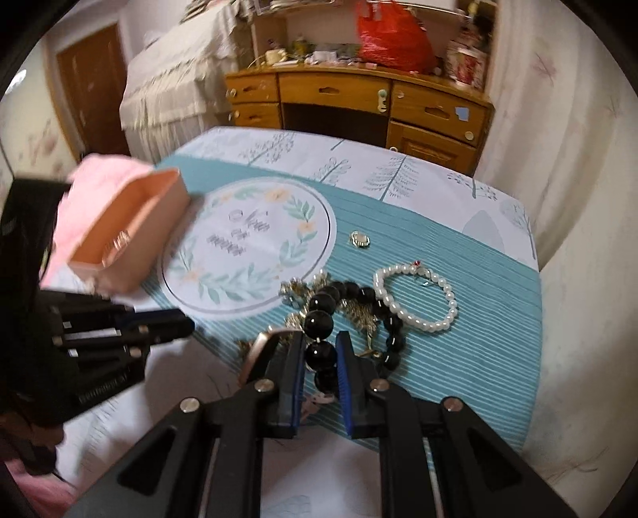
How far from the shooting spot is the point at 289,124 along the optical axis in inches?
38.23

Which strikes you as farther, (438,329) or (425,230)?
(425,230)

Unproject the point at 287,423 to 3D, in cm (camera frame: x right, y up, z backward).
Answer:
(-1.0, -4.5, -6.3)

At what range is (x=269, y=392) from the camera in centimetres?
7.3

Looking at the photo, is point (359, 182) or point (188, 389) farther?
point (359, 182)

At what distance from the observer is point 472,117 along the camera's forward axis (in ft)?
1.83

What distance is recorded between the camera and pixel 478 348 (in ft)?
0.54

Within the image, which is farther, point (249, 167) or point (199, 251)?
point (249, 167)

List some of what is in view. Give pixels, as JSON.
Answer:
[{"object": "black bead bracelet", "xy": [319, 322]}, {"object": "pearl bracelet", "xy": [415, 297]}]

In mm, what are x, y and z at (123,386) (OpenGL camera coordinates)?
(-94, -54, -79)

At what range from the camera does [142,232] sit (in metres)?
0.21

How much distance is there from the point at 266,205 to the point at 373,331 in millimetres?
188

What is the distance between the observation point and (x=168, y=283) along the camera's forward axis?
0.22m

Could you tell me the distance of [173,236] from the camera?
25.6cm

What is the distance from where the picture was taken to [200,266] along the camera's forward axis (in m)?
0.23

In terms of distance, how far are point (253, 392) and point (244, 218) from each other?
227mm

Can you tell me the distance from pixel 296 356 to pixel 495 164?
58.5 centimetres

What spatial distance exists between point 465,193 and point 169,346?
39.1 centimetres
